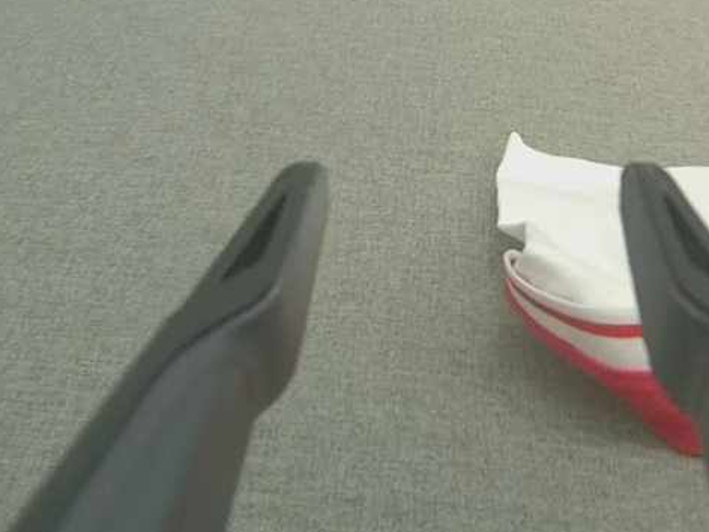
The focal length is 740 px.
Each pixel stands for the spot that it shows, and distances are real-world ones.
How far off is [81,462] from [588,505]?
0.171m

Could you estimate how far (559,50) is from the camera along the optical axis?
351 mm

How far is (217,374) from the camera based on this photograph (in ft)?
0.252

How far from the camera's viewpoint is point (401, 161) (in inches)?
11.51

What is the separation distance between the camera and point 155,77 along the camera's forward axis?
0.340 metres

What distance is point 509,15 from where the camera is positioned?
1.254ft

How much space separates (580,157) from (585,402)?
11.1 centimetres

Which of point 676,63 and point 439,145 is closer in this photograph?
point 439,145

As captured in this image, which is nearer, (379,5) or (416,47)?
(416,47)

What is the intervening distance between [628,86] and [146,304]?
0.231 m

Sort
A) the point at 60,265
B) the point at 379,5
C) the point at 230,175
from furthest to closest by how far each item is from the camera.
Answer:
the point at 379,5
the point at 230,175
the point at 60,265

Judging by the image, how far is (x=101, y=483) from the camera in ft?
0.224

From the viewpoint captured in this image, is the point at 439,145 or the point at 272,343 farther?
the point at 439,145

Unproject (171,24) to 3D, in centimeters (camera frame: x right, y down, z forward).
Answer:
(-9.4, -12.5, 37.9)

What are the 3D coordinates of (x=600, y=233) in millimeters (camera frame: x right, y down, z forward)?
(81, -10, 237)

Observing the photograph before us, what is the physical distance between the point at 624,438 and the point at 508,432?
0.034 metres

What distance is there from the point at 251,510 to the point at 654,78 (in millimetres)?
259

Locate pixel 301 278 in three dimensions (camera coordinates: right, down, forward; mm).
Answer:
(-6, 1, 90)

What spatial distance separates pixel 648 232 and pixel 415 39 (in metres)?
0.294

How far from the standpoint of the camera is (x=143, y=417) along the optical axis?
0.238 ft

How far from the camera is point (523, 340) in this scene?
0.236 meters

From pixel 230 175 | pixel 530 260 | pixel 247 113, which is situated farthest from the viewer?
pixel 247 113

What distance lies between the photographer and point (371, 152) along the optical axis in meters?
0.297
